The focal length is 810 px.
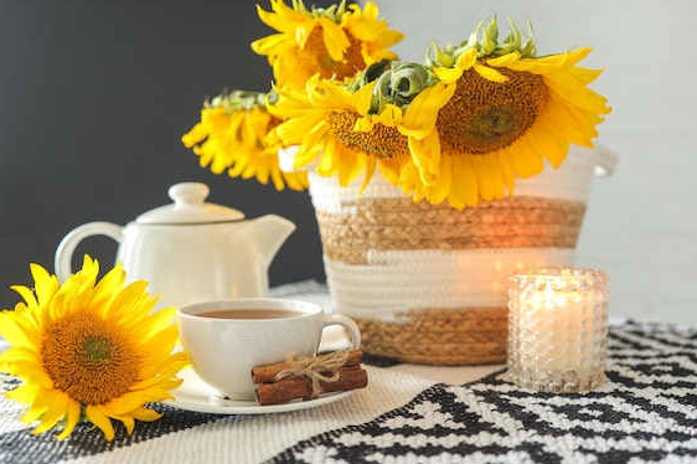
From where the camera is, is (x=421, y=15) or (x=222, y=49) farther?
(x=421, y=15)

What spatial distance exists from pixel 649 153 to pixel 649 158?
0.01 m

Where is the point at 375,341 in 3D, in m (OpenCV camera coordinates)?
(0.03, 0.12, 0.88)

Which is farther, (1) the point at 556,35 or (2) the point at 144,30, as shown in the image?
(1) the point at 556,35

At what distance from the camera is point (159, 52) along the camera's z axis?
169cm

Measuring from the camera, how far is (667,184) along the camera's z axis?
2.06m

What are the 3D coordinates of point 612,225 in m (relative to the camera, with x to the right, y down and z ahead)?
(0.71, -0.02, 2.16)

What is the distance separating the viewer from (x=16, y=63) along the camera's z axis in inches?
57.3

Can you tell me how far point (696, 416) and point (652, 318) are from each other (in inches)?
60.2

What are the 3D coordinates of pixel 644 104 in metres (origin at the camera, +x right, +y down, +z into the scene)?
(0.76, -0.33, 2.08)

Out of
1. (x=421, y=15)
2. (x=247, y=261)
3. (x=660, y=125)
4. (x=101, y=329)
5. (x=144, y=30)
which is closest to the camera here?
(x=101, y=329)

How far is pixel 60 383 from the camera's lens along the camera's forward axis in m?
0.58

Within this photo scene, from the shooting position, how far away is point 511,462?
533mm

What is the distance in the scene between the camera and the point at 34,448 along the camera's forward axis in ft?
1.86

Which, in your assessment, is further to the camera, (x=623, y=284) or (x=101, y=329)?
(x=623, y=284)

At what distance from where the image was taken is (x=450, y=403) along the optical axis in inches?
26.8

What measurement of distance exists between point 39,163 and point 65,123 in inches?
3.6

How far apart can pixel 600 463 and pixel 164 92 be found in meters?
1.37

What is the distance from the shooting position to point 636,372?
2.66 feet

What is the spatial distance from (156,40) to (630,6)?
3.96ft

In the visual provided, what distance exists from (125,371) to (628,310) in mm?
1778

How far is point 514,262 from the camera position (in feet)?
2.77

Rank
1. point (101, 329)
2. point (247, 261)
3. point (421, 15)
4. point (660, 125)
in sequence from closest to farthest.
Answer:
point (101, 329), point (247, 261), point (660, 125), point (421, 15)
